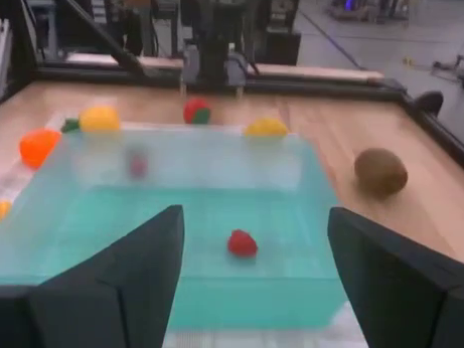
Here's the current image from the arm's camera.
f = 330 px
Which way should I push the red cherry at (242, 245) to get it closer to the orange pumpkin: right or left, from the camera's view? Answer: left
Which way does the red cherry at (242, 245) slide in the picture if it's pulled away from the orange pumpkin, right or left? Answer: right
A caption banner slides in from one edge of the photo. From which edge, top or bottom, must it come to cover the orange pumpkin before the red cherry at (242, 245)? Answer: top
